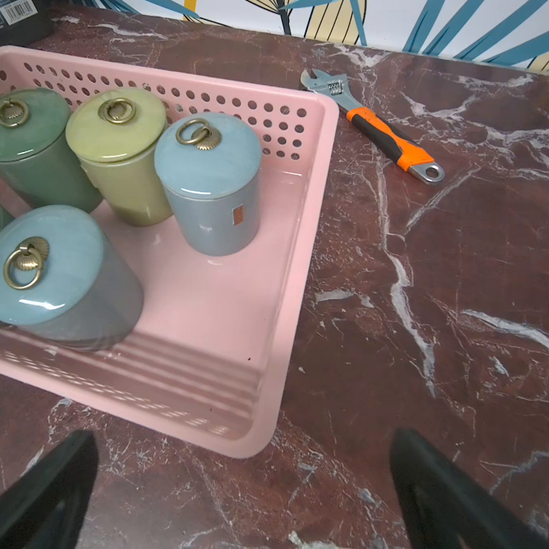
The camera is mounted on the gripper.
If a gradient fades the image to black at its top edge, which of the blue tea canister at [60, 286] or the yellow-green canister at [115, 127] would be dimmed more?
the yellow-green canister
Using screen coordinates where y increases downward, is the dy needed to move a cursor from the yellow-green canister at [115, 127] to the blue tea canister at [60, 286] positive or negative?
positive
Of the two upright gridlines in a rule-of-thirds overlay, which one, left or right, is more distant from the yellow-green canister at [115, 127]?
right
